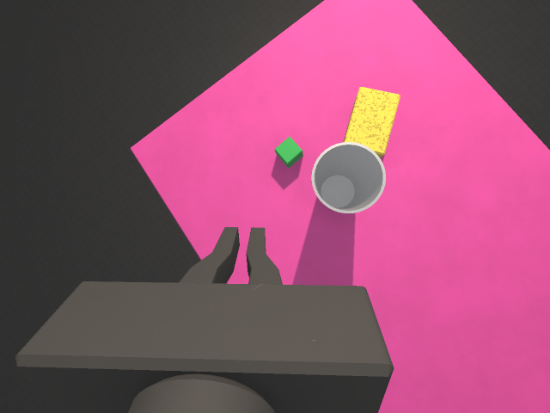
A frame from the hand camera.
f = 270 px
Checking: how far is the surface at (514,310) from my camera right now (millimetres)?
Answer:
About 363 mm
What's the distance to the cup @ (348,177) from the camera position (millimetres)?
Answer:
About 397 mm
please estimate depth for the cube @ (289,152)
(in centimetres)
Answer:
About 39.0 cm
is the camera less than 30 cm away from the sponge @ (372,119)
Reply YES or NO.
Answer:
NO
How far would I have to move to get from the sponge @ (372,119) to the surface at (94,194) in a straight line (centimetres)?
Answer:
About 159.9 cm
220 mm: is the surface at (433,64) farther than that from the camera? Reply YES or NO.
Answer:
YES
